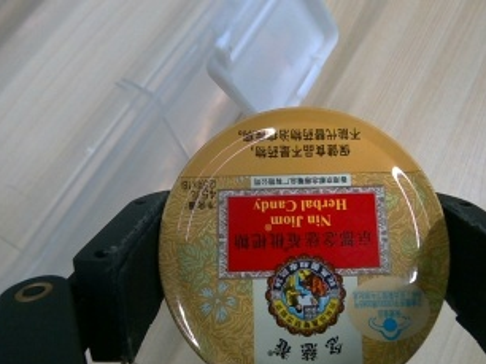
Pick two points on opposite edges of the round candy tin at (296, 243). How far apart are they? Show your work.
True size ≈ 6.5 cm
Edge pixels: (161, 243), (447, 243)
Size in pixels = 447 - 161 = 286 px
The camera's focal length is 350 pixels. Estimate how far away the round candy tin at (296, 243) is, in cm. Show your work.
Distance = focal length × true size / size in pixels = 350 × 6.5 / 286 = 8.0 cm
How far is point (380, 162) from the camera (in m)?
0.080
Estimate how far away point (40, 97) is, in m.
0.231
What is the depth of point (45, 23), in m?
0.246
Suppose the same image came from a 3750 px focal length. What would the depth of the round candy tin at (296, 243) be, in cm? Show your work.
Distance = focal length × true size / size in pixels = 3750 × 6.5 / 286 = 85.2 cm
